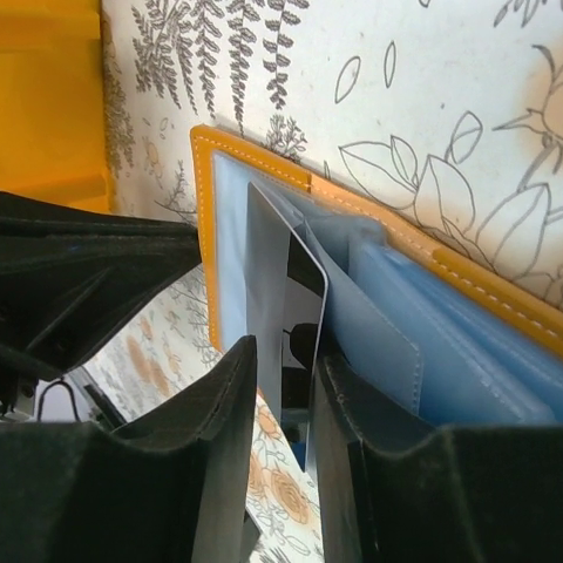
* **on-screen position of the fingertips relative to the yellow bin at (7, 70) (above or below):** below
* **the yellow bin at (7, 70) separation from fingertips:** 6.5 inches
